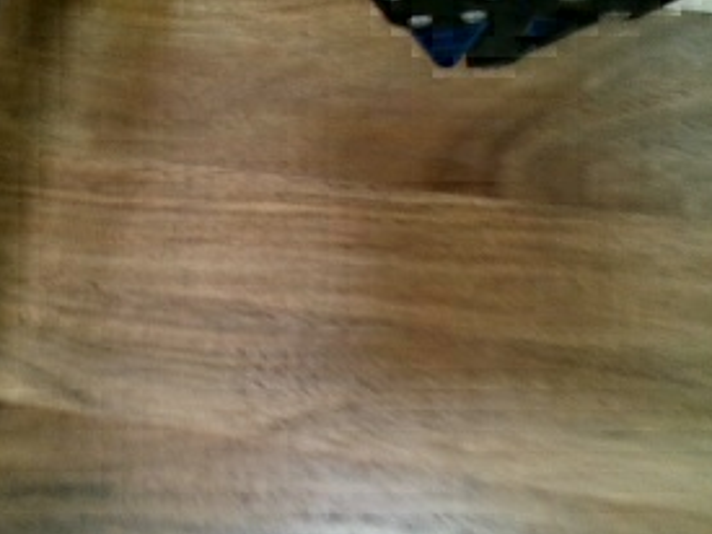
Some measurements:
### Distance of the point at (622, 206) from camera < 10cm?
no

### How far away from the viewer does the point at (415, 447) sit?
about 24.2cm

### i need the depth for the point at (319, 32)
about 28.0cm

### At what distance from the camera does the point at (358, 348) appear?
about 25.1cm

